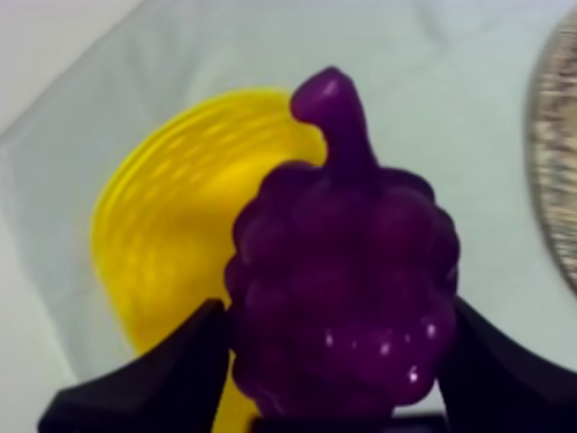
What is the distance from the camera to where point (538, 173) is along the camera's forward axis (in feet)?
0.990

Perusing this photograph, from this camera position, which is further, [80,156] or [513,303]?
[80,156]

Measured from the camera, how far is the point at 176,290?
14.18 inches

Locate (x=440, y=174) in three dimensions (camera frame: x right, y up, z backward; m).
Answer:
(0.120, 0.033, -0.337)

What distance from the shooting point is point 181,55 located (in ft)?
1.345

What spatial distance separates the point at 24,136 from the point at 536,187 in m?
0.563

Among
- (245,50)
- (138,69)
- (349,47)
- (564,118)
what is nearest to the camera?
(564,118)

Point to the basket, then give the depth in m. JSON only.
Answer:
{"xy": [181, 207], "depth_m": 0.382}

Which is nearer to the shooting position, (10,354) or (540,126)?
(540,126)

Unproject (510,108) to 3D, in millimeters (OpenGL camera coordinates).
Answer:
(176, 87, -317)

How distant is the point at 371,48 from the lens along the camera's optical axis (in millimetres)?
352

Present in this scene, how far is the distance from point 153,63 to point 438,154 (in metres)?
0.290

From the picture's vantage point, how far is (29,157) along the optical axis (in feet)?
1.581

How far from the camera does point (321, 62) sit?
1.202 feet

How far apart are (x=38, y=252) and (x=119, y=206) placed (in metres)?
0.243

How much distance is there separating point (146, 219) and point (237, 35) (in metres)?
0.188

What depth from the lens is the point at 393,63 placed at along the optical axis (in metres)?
0.347

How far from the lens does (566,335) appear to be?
304 millimetres
